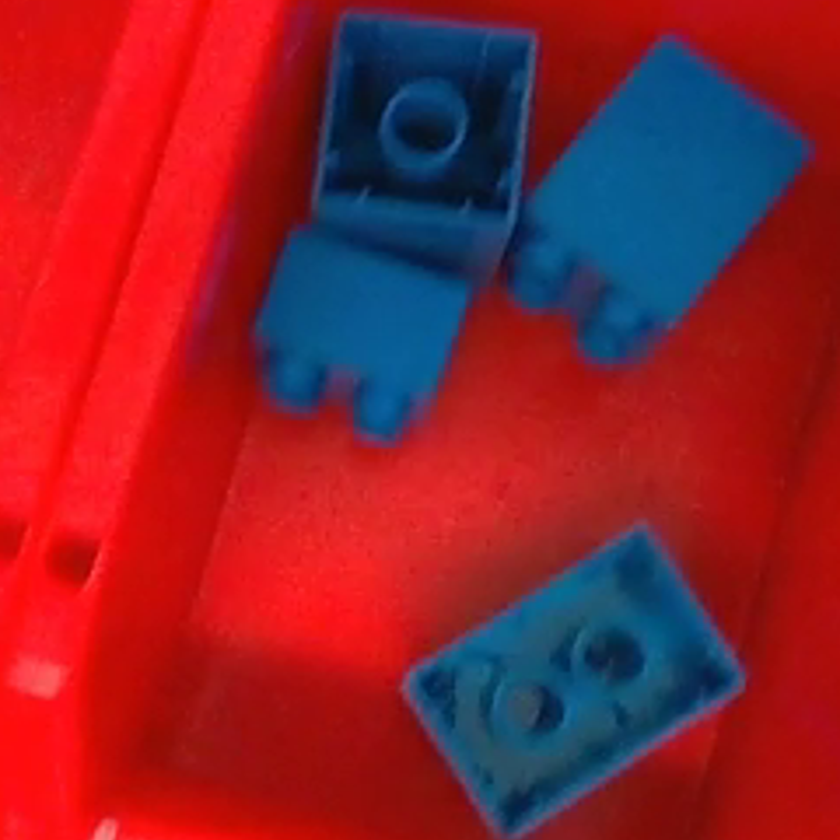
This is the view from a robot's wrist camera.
To push the blue brick at column 673, row 169 toward the small blue lego at column 362, row 323, which side of the blue brick at column 673, row 169 does my hand go on, right or left, from the camera's view?
A: right
B: left
A
Between the small blue lego at column 362, row 323 and the blue brick at column 673, row 169, which has the larger pixel column number, counting from the image's left edge: the blue brick at column 673, row 169 or the small blue lego at column 362, row 323?
A: the small blue lego
B: the blue brick
B
If this photo were flipped upside down, would the blue brick at column 673, row 169 appear above the small blue lego at column 362, row 323?
A: no
B: yes
A
